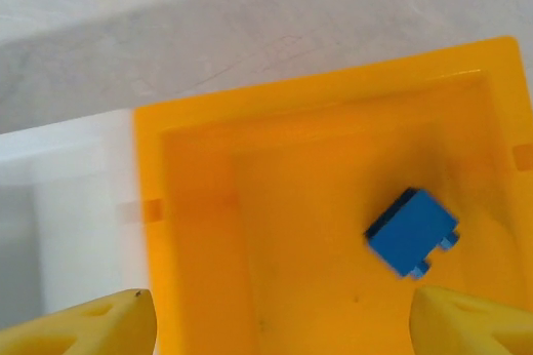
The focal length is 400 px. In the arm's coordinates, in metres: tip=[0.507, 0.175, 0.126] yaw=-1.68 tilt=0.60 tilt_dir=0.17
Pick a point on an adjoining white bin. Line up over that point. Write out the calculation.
Adjoining white bin: pixel (54, 156)
Going straight down, the gripper lands at: (320, 254)
Gap right in the image ≈ -0.096 m
Gap up in the image ≈ 0.044 m
Image right, in the arm's axes = (cos(yaw), sin(yaw)) = (cos(-1.68), sin(-1.68)) = (-0.109, -0.994)
Image up, in the arm's axes = (-sin(yaw), cos(yaw)) = (0.994, -0.109)
Move = gap right × image right + gap up × image up = -0.096 × (-0.109, -0.994) + 0.044 × (0.994, -0.109) = (0.054, 0.091) m
New position = tip + move = (0.507, 0.175) + (0.054, 0.091) = (0.561, 0.266) m
Length of the move = √(0.054² + 0.091²) = 0.106 m
Lined up before the move (within 0.02 m)? 0.106 ≥ 0.02, so no
